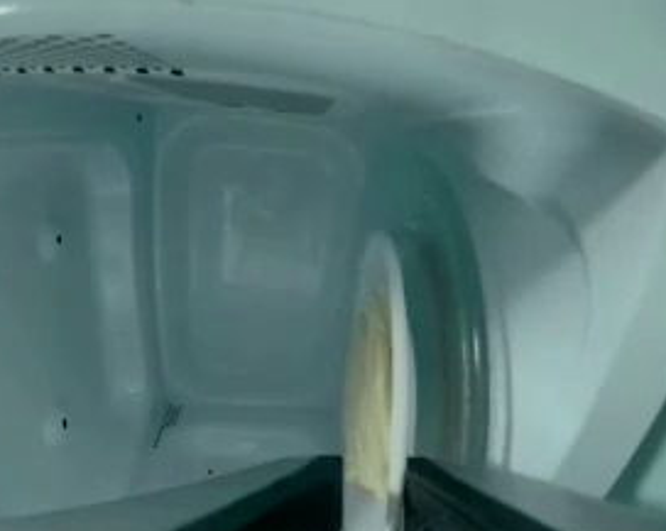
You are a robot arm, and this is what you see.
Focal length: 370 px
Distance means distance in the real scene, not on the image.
<question>Distance of the spot at column 72, row 436 relative to the spot at column 52, row 387?</question>
<answer>41 mm</answer>
<question>camera to the spot at column 47, row 419 distance pls</question>
<answer>191 mm</answer>
<question>how far away is the spot at column 86, row 473 from the camera in this shot</question>
<answer>221 mm</answer>
<question>Taking 90 mm as the threshold, is the spot at column 72, row 436 beyond it from the camera?</question>
<answer>yes</answer>
<question>Quick sanity check: the spot at column 52, row 387 more than 100 mm out from the camera?</question>
<answer>yes</answer>
